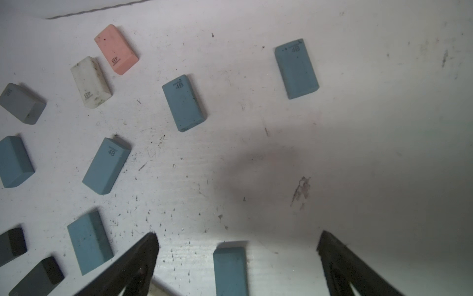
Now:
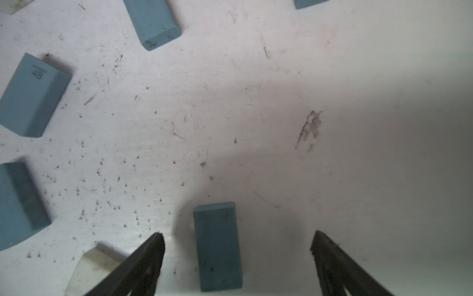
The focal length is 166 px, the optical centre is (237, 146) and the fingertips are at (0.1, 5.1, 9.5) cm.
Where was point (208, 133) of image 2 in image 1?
[224, 192]
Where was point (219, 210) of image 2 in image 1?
[232, 253]
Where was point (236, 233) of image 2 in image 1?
[244, 273]
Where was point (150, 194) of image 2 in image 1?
[182, 237]
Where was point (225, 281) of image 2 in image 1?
out of view
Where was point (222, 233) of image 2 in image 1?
[234, 272]
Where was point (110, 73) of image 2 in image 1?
[156, 147]
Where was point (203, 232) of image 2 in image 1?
[220, 269]
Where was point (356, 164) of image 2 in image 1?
[339, 220]
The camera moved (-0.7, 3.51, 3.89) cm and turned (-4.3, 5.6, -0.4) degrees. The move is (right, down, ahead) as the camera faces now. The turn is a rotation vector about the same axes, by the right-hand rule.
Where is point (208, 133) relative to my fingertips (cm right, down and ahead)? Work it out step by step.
Same point in image 1: (224, 192)
Lens distortion: small, but non-square pixels can throw off triangulation
Depth by eye ≈ 10.9 cm
Right of the camera = (x - centre x) * depth / focal length = (208 - 237) * 10.9 / 166 = -1.9 cm
Down from the camera = (y - centre y) * depth / focal length = (133 - 146) * 10.9 / 166 = -0.9 cm
From the fingertips = (right, down, depth) - fingertips = (-1.9, -0.9, 10.9) - (0.1, 5.1, 9.5) = (-2.0, -6.0, 1.4) cm
Would the fingertips close on that exact spot? no
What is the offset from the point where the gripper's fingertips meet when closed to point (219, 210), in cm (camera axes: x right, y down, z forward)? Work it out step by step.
Same point in image 1: (232, 253)
Lens distortion: small, but non-square pixels can throw off triangulation
Depth by eye ≈ 9.7 cm
Right of the camera ≈ -1.0 cm
Down from the camera ≈ 3.5 cm
From the fingertips = (right, down, depth) - fingertips = (-1.0, 3.5, 9.7) - (0.1, 5.1, 9.5) = (-1.1, -1.6, 0.2) cm
Would the fingertips close on that exact spot? maybe
